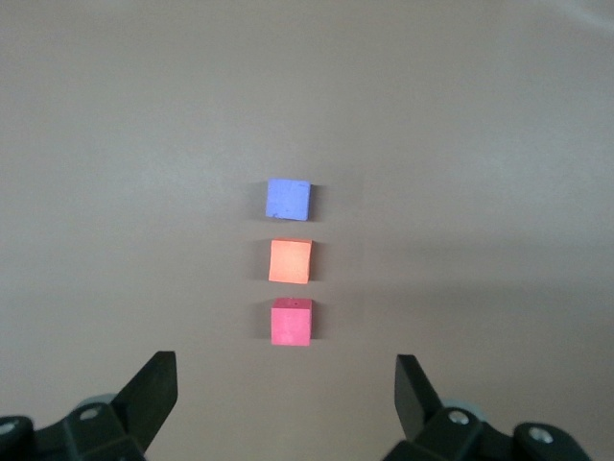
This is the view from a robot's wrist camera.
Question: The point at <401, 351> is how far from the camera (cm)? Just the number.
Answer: 63.0

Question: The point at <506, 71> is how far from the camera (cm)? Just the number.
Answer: 58.7

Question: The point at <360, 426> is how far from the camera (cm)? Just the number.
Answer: 64.4

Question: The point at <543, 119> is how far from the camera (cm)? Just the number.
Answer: 59.0

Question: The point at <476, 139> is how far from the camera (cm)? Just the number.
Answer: 59.7

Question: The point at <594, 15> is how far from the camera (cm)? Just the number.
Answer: 57.5

